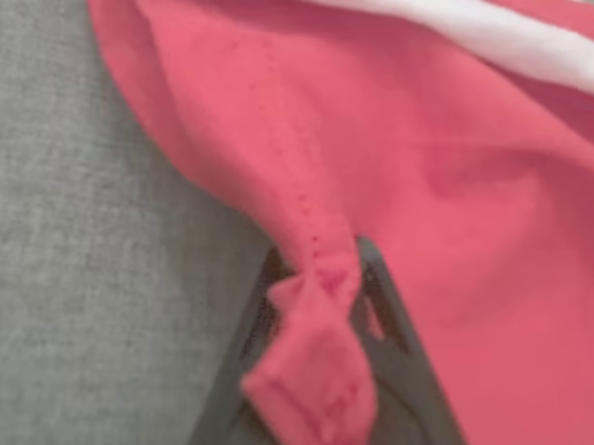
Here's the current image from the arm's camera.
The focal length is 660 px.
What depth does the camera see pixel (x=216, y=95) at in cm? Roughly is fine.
10cm.
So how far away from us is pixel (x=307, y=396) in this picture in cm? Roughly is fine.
7cm.
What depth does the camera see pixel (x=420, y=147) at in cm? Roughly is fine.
13cm.
